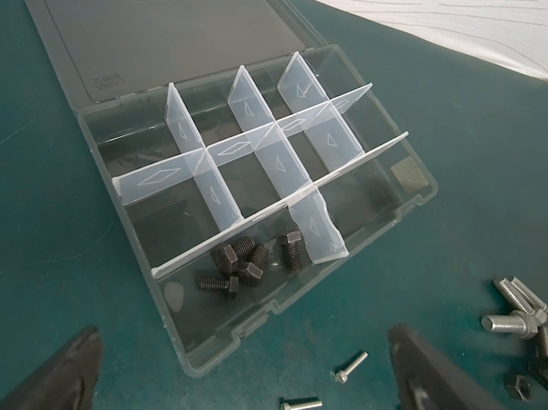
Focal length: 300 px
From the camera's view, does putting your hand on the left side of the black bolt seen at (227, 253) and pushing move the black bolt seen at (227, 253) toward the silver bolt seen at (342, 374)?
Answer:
Yes.
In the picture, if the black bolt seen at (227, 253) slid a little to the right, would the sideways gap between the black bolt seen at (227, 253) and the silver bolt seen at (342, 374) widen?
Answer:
No.
